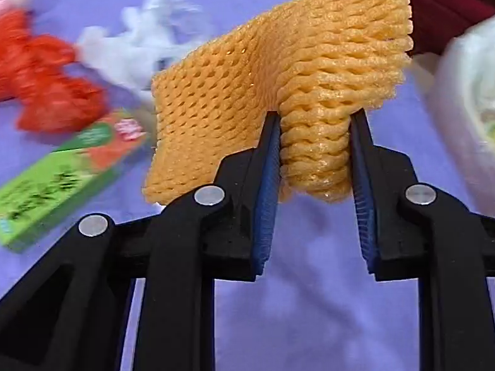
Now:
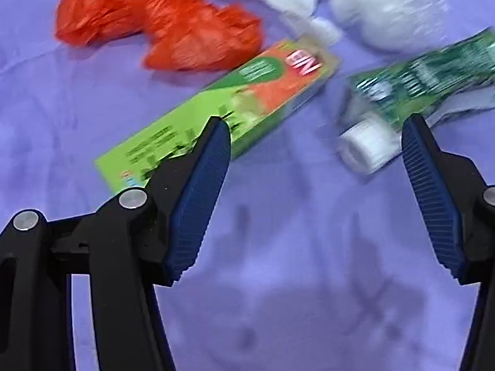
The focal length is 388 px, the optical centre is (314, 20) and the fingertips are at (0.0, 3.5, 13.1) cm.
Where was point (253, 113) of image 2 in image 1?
[87, 172]
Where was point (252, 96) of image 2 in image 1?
[87, 157]
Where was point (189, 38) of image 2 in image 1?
[46, 107]
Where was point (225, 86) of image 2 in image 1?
[68, 148]
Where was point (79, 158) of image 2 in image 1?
out of view
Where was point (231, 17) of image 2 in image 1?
[78, 89]
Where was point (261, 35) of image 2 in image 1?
[101, 104]
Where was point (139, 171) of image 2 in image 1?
[6, 213]
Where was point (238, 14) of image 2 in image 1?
[84, 86]
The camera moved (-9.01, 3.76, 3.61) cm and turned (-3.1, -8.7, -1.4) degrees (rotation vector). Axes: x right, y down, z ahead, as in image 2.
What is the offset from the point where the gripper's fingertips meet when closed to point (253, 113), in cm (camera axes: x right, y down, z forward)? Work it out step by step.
In image 1: (87, 172)
Lens distortion: too large to triangulate
Estimated depth ≈ 21.3 cm
Right of the camera ≈ -3.4 cm
Down from the camera ≈ 5.3 cm
Offset = (right, down, depth) - fingertips = (-3.4, 5.3, 21.3) - (0.0, 3.5, 13.1) = (-3.4, 1.8, 8.2) cm
If I closed now, would that point be between the fingertips? no
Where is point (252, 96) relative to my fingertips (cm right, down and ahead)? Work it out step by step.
In image 1: (87, 157)
Lens distortion: too large to triangulate
Estimated depth ≈ 22.1 cm
Right of the camera = (x - centre x) × depth / focal length = (252 - 314) × 22.1 / 388 = -3.5 cm
Down from the camera = (y - centre y) × depth / focal length = (96 - 20) × 22.1 / 388 = 4.3 cm
Offset = (right, down, depth) - fingertips = (-3.5, 4.3, 22.1) - (0.0, 3.5, 13.1) = (-3.5, 0.8, 9.0) cm
If I closed now, would that point be between the fingertips? no
